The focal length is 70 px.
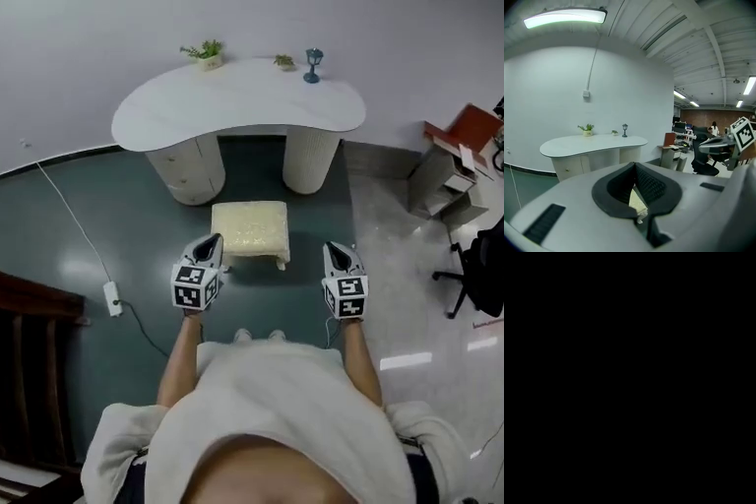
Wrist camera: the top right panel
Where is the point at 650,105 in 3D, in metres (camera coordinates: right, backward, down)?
(0.392, -1.375, -0.398)

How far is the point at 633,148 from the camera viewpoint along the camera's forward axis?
84.9 centimetres

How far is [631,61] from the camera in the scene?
1055mm

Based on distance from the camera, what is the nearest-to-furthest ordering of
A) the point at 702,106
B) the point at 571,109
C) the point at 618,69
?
the point at 571,109 < the point at 618,69 < the point at 702,106

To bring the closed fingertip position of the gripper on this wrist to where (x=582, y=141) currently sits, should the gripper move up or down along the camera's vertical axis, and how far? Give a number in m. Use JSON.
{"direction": "down", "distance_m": 0.153}

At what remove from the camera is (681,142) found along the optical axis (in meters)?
3.140

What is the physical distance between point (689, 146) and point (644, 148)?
3.046 meters

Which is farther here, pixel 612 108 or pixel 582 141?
pixel 612 108

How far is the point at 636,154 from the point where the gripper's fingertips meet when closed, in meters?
0.774

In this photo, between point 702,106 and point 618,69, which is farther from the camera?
point 702,106

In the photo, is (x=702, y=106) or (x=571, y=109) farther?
(x=702, y=106)

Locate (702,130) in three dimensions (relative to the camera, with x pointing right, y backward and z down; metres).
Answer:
(3.371, -2.579, 0.197)

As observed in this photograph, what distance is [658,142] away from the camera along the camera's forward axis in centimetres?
165.7

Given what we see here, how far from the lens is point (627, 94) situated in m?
1.136

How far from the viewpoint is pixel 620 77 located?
1032 millimetres

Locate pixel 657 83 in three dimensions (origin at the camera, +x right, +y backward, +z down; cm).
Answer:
(56.4, -137.8, -90.2)

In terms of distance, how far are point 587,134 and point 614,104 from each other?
0.562 m

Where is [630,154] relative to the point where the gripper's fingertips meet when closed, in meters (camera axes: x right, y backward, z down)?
(-0.009, -0.714, 0.272)

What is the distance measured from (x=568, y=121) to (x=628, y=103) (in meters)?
0.899

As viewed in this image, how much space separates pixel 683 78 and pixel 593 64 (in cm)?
311.1

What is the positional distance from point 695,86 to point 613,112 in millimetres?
3854

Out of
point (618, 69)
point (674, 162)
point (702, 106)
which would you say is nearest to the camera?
point (618, 69)

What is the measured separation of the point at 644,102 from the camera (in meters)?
1.305

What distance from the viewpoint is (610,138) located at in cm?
108.5

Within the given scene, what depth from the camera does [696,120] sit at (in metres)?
4.595

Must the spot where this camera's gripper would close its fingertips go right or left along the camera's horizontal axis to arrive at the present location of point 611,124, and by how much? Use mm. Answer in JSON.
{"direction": "left", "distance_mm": 285}

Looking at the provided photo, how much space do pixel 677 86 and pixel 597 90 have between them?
3.773m
